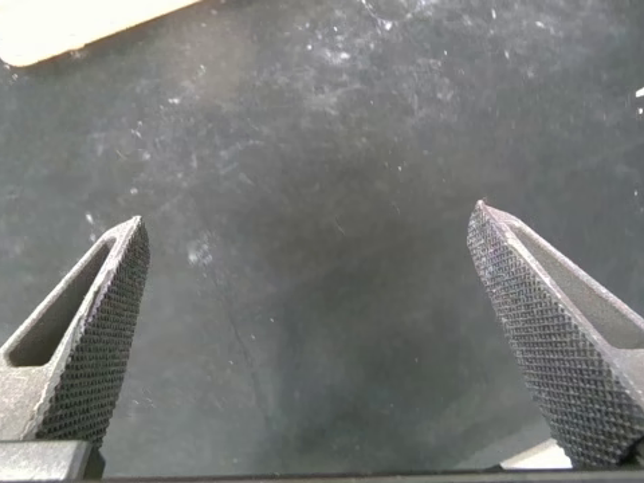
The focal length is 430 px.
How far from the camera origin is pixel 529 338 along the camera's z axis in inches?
3.99

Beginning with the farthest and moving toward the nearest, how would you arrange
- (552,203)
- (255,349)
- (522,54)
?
(522,54)
(552,203)
(255,349)

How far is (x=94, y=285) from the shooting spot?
0.091 m

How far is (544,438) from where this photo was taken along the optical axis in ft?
1.039

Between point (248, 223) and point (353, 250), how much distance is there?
8.7 centimetres

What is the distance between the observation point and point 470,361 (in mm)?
326

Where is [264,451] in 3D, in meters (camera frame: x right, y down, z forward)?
(-0.040, 0.146, 0.297)

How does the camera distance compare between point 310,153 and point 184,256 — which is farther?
point 310,153

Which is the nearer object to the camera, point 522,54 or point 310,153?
point 310,153

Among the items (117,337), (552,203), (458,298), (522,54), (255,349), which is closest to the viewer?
(117,337)

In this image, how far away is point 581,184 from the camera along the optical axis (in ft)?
1.235

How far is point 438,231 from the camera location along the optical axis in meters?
0.356

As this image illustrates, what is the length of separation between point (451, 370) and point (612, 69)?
1.020ft

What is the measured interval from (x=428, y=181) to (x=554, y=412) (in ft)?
0.957

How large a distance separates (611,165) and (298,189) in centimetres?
25.9

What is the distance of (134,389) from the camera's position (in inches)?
11.93

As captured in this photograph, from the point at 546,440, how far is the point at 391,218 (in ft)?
0.624

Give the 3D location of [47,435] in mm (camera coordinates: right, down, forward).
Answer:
(-45, 32, 66)

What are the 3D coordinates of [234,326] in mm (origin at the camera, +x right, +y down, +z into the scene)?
(-67, 64, 322)

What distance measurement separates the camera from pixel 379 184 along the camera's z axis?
367 mm

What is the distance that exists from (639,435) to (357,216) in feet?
0.946

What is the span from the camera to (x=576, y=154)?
1.264ft

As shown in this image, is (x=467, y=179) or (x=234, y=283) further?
(x=467, y=179)
